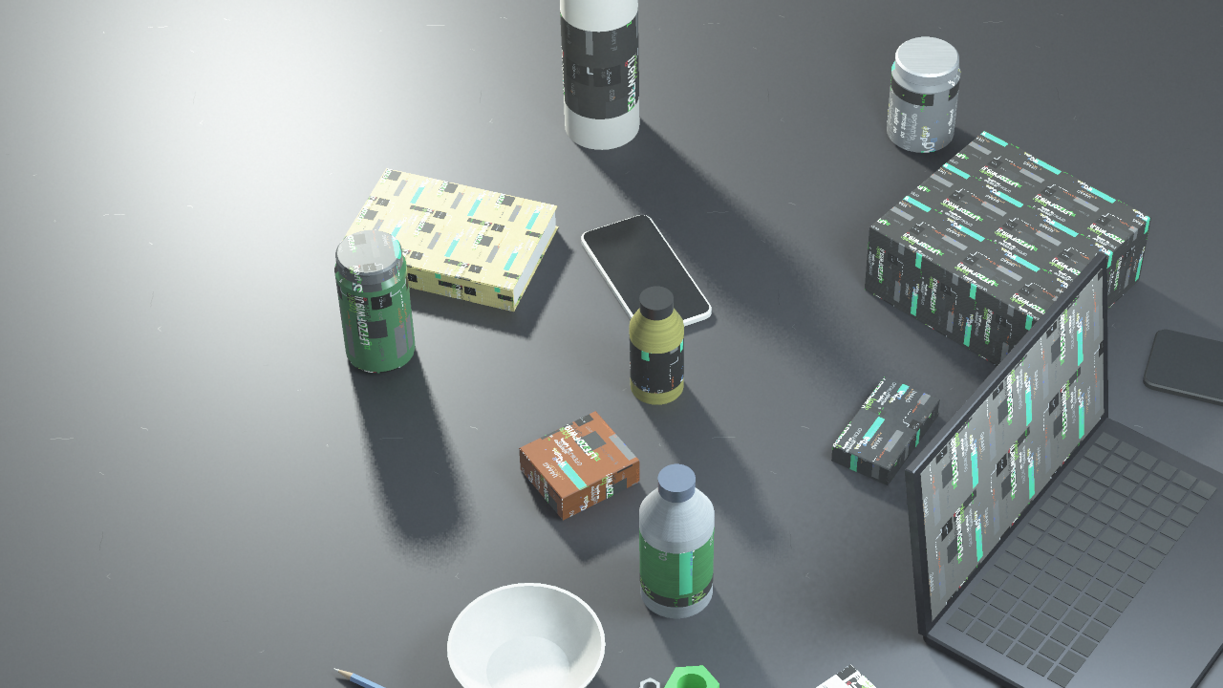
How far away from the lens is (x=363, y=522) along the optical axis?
2.08 metres

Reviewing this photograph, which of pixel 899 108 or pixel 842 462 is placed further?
pixel 899 108

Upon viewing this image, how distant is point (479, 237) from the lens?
2294mm

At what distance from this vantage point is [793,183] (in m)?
2.38

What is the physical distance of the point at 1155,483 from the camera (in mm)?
2082

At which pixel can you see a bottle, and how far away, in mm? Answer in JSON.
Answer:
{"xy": [656, 348], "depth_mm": 2124}

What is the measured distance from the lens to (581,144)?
7.960ft

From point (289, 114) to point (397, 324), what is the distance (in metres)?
0.40

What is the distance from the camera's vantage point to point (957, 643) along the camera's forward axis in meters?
1.97

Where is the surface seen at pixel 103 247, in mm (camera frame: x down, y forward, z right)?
(-93, 2335, -493)

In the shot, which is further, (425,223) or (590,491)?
(425,223)

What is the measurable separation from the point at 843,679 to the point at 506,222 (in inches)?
24.05

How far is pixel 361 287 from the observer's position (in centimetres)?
212.9

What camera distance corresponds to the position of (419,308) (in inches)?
89.32

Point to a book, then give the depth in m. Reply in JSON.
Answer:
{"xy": [461, 236], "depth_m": 2.295}

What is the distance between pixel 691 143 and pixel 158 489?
660 mm

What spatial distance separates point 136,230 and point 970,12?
90.8cm

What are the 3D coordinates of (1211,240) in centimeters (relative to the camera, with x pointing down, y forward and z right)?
(-10.0, 231.4, 57.7)

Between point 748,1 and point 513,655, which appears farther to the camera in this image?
point 748,1
